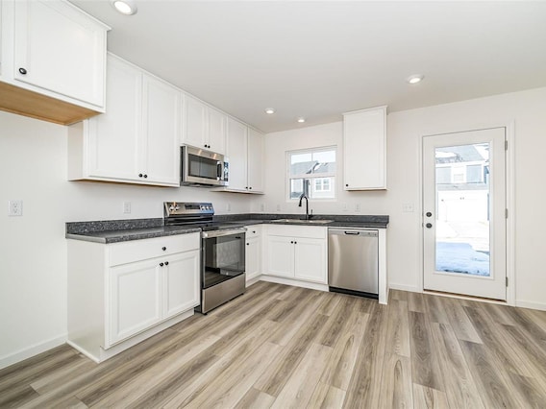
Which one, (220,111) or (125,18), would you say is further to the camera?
(220,111)

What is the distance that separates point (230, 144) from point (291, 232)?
1.57 metres

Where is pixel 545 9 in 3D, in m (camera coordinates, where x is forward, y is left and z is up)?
(1.66, -1.82, 1.31)

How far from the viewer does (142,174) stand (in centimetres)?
232

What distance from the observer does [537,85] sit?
2758mm

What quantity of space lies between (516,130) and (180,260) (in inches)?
160

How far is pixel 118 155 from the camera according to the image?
6.96 feet

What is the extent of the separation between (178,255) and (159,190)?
909 millimetres

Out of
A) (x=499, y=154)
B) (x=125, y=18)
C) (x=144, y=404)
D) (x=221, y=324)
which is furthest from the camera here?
(x=499, y=154)

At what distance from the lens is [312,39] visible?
1.95m

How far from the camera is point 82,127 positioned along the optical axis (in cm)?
191

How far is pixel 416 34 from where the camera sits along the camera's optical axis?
188 cm

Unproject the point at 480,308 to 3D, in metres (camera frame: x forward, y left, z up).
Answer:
(2.81, -2.35, -1.19)

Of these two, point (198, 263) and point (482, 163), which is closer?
point (198, 263)

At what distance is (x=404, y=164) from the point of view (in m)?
3.43

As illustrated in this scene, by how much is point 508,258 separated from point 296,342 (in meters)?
2.77

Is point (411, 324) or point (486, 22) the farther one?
point (411, 324)

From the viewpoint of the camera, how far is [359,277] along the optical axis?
10.1 ft

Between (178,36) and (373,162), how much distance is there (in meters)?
2.63

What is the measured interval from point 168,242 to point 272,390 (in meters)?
1.44

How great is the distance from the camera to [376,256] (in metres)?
2.96

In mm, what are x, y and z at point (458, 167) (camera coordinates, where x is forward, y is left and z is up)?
(3166, -2368, 475)

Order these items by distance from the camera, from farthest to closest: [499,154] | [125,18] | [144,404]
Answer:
1. [499,154]
2. [125,18]
3. [144,404]
